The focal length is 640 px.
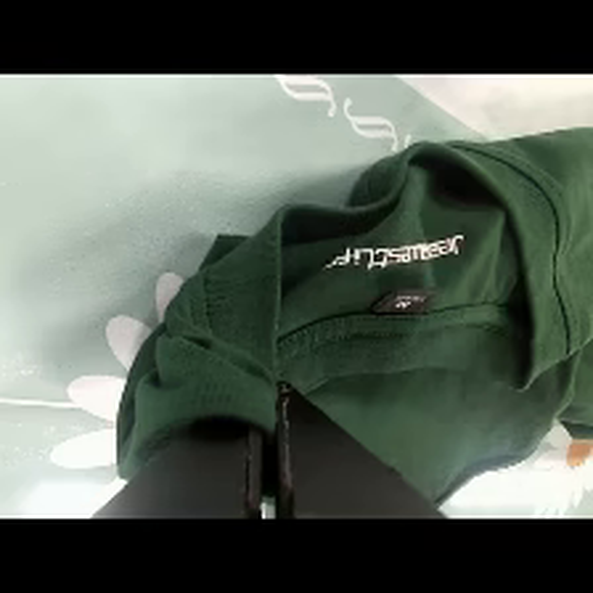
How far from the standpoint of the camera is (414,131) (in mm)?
238

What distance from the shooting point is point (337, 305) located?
22.1 cm

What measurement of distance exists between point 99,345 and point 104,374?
0.033 feet

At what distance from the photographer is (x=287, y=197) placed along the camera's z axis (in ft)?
0.697

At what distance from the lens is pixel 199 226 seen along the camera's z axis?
19.6 centimetres

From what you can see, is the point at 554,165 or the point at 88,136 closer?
the point at 88,136

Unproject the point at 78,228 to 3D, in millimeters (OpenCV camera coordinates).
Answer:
(-54, -21, 173)

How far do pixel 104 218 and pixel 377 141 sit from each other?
0.343 feet

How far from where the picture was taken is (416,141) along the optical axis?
0.792 ft

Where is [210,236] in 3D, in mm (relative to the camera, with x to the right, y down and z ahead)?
(-21, -22, 199)

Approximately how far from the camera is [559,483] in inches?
17.12

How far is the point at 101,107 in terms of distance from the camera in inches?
6.54

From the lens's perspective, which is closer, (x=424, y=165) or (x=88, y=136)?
(x=88, y=136)

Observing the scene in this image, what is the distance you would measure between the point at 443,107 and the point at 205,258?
0.374ft

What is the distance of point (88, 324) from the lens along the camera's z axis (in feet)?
0.604

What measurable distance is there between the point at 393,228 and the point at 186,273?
74 mm

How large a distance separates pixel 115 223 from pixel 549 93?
207 millimetres

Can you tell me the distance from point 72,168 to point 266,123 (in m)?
0.062

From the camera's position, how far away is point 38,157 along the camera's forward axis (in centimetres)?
16.1

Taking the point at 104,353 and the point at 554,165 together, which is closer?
the point at 104,353

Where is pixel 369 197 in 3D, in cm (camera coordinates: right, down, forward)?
(3.3, -3.9, 22.7)
